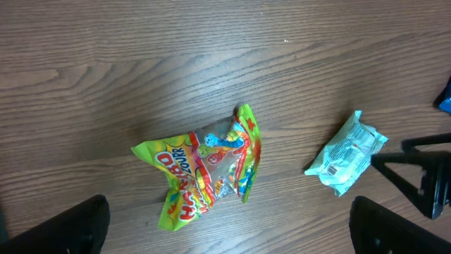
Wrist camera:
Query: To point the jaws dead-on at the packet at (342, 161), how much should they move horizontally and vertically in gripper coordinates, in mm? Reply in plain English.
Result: The sideways and vertical offset from the gripper's axis to the packet at (342, 161) is 176 mm to the right and 127 mm down.
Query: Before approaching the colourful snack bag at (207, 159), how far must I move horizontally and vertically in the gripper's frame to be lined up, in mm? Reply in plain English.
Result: Move the gripper 24 mm to the left and 89 mm down.
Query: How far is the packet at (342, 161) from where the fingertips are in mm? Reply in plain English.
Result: Estimated at 308 mm.
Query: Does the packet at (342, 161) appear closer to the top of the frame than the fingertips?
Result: Yes.
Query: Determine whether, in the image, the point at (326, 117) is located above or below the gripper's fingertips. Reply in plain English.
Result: The point at (326, 117) appears above the gripper's fingertips in the image.
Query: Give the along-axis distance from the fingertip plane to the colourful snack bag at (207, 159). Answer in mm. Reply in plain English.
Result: 170 mm along the approach axis.
